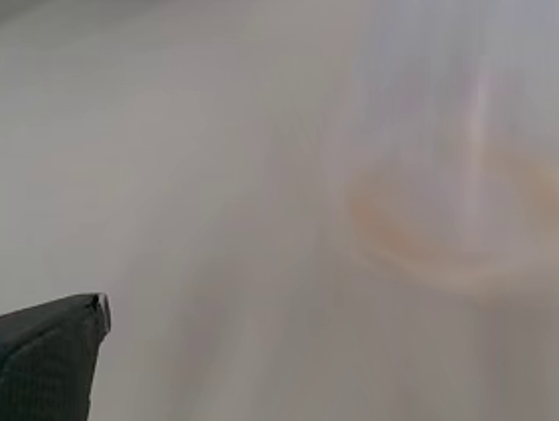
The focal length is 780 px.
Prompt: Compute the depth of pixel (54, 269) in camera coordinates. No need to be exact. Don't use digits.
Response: nine inches

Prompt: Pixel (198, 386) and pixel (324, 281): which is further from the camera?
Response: pixel (324, 281)

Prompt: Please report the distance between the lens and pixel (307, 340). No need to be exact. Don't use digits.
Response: eight inches

